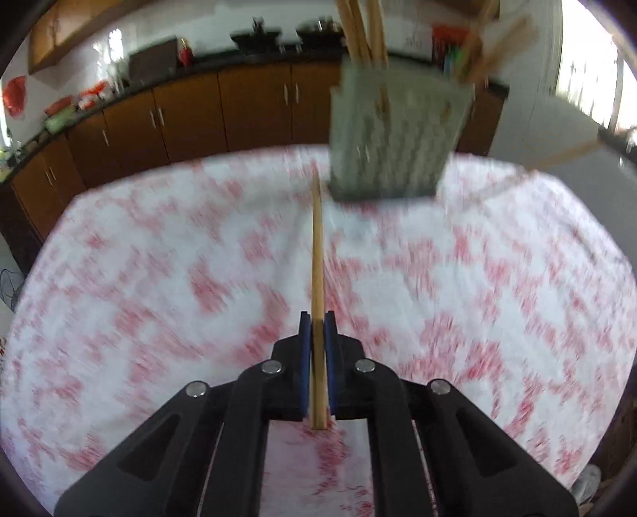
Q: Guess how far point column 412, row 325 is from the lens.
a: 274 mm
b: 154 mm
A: b
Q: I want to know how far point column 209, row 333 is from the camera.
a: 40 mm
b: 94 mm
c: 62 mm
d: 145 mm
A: d
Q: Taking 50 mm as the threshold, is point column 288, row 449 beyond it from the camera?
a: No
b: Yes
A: b
